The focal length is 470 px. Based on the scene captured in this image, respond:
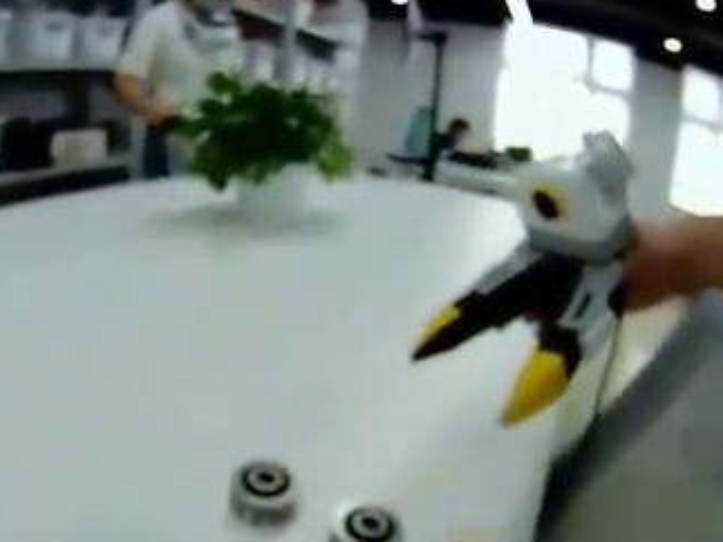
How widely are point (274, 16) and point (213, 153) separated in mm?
2751

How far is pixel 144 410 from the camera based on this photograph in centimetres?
32.6

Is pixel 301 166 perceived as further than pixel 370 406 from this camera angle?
Yes

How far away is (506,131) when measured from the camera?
481.5cm

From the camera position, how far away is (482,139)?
492.5 centimetres

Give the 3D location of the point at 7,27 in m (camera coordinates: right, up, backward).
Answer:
(-1.440, 1.171, -1.489)

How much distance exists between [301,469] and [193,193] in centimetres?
101.7

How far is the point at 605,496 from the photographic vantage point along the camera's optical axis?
303 millimetres

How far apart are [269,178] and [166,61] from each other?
3.113ft

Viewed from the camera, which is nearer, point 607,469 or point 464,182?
point 607,469

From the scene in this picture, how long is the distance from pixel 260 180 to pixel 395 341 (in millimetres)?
488

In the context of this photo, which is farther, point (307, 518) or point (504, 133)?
point (504, 133)

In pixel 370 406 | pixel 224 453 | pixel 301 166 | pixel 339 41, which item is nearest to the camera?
pixel 224 453

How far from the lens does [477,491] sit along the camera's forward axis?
30.8 cm

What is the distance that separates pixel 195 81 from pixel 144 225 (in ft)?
3.115

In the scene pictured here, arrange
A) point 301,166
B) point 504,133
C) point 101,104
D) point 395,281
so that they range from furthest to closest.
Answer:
1. point 504,133
2. point 101,104
3. point 301,166
4. point 395,281

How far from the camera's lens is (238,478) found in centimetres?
25.7

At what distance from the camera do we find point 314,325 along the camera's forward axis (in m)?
0.520

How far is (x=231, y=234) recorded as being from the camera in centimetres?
83.3

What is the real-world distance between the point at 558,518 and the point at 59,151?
254.6cm

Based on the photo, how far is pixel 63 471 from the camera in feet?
0.807

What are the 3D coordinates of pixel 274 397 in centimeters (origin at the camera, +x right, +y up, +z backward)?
(-7.0, -10.4, -37.8)

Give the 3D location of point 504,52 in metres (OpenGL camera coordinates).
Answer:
(1.648, 2.354, -4.659)
